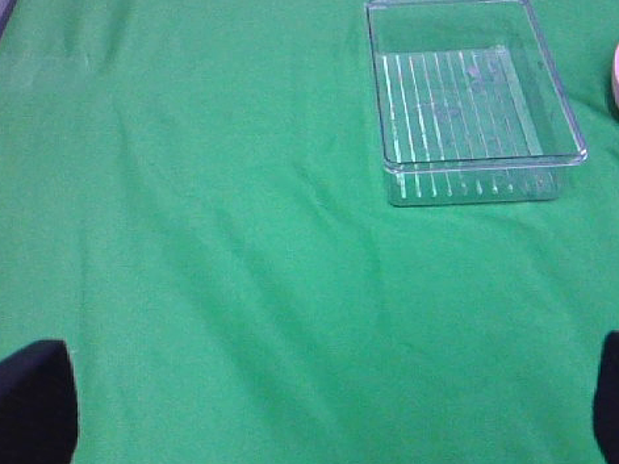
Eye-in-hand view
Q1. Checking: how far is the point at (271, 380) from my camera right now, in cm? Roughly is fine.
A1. 38 centimeters.

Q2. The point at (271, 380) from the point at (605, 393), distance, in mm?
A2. 283 millimeters.

